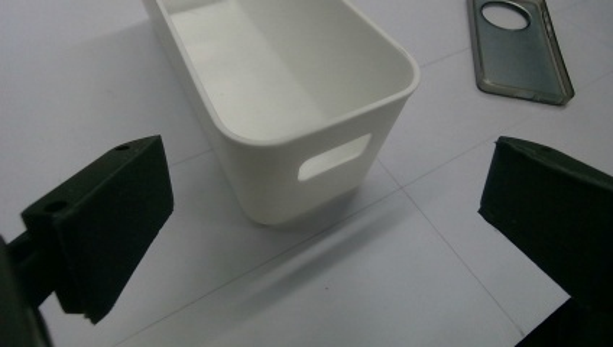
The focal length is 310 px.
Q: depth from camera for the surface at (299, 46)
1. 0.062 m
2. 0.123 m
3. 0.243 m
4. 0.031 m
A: 3.
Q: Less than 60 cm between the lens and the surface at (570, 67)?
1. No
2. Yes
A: 2.
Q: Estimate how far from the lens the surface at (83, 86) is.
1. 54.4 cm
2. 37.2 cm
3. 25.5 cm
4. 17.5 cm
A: 3.
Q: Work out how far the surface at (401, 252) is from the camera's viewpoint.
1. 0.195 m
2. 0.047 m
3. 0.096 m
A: 1.
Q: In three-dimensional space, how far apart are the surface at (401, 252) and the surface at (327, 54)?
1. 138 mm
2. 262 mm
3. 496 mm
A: 1.
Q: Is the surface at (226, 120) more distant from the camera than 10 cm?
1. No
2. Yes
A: 2.
